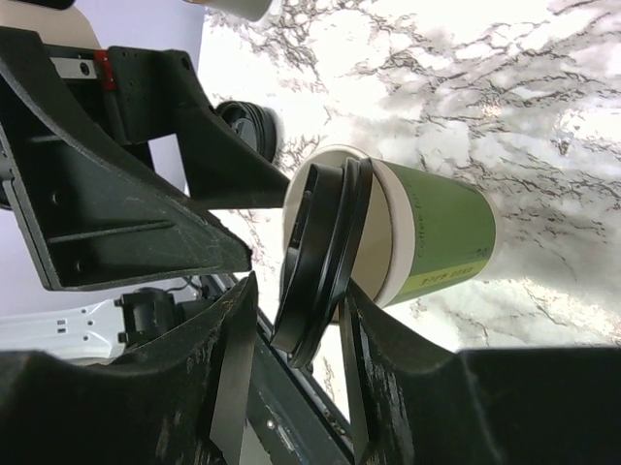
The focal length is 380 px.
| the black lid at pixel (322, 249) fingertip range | 31 millimetres. |
